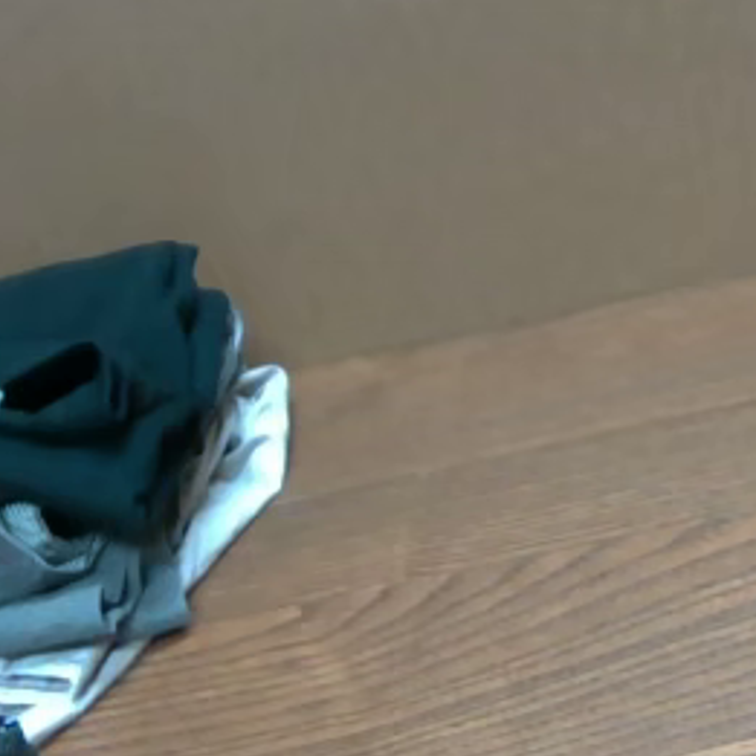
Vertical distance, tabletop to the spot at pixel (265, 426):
2 centimetres
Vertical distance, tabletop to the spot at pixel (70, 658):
2 centimetres
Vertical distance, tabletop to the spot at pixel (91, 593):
4 centimetres
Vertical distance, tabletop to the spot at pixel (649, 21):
17 centimetres
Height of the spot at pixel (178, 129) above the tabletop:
17 centimetres
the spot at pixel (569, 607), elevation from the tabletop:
0 centimetres
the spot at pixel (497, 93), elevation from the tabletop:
15 centimetres
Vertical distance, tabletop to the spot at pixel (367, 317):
3 centimetres
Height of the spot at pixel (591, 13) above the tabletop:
18 centimetres
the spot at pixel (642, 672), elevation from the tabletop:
0 centimetres
